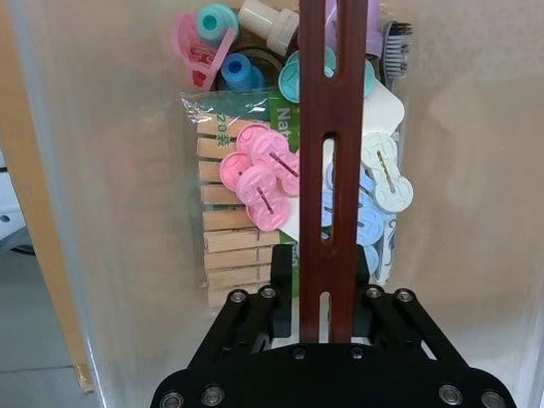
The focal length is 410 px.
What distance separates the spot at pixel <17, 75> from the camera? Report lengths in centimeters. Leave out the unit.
27.7
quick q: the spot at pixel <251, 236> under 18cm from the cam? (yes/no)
No
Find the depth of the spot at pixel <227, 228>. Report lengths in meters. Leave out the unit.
0.271
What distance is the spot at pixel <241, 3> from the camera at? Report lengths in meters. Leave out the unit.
0.278
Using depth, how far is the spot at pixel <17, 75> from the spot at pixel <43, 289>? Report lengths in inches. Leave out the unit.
27.6
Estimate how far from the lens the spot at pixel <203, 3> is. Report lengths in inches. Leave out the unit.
10.9
